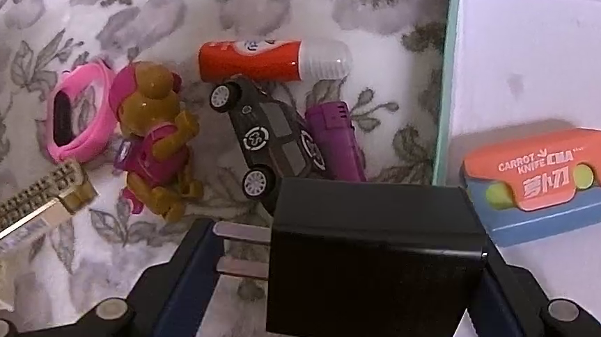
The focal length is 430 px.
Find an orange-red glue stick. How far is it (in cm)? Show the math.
Pixel: (273, 60)
Endpoints: (198, 61), (350, 58)
Apparent size = √((350 − 198)² + (61 − 58)²) = 152 px
Real size ≈ 7.5 cm
Depth = focal length × real size ÷ apparent size = 430 × 7.5 ÷ 152 = 21.2 cm
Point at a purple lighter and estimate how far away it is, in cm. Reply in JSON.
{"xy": [336, 140], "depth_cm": 19.1}
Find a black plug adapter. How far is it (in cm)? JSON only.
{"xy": [374, 262], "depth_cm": 9.2}
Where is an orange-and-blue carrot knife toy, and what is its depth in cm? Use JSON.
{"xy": [544, 178], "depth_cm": 15.2}
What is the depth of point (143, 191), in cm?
18.4
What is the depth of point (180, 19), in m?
0.250
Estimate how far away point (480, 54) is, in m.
0.203
